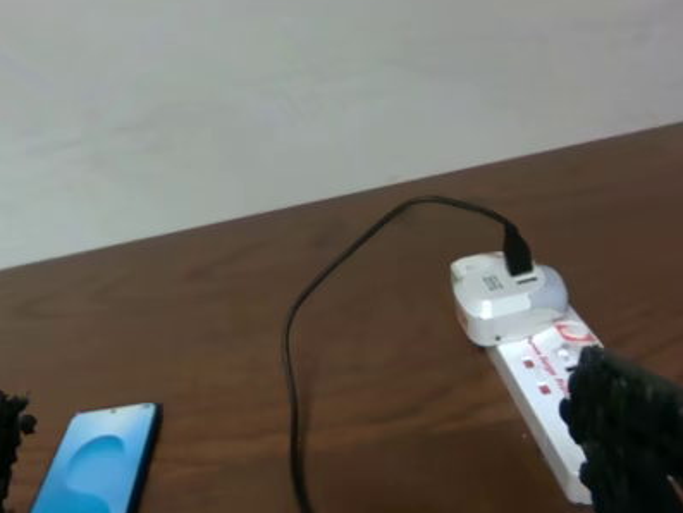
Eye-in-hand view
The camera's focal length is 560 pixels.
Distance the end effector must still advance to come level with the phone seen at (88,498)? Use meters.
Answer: 0.175
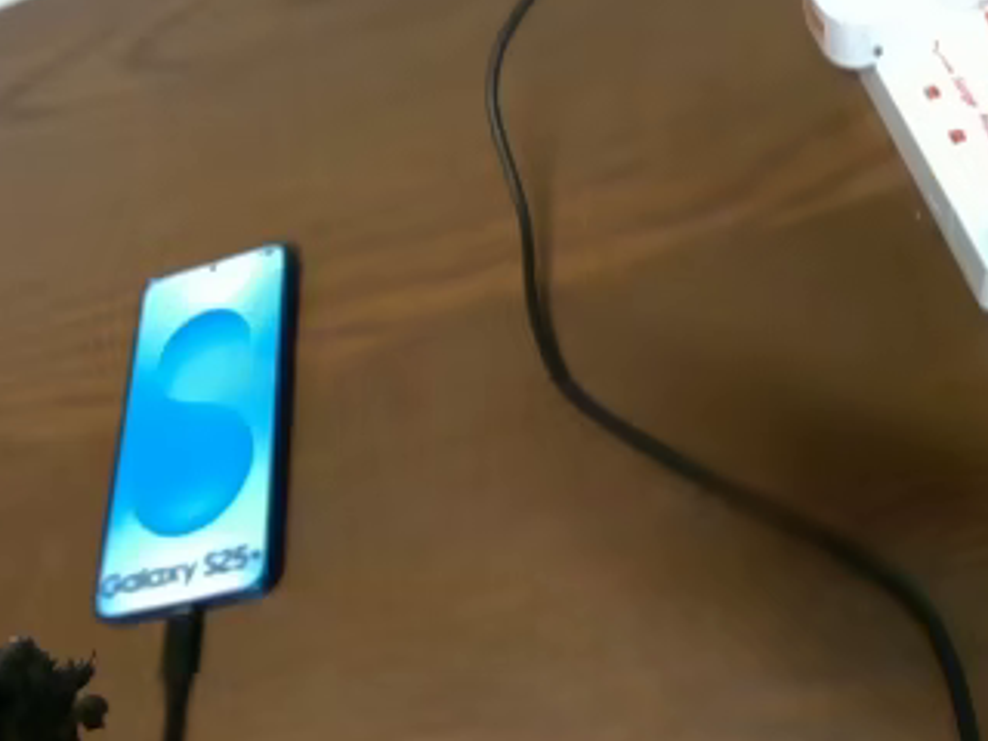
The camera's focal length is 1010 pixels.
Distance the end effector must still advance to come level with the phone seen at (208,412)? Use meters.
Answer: 0.271
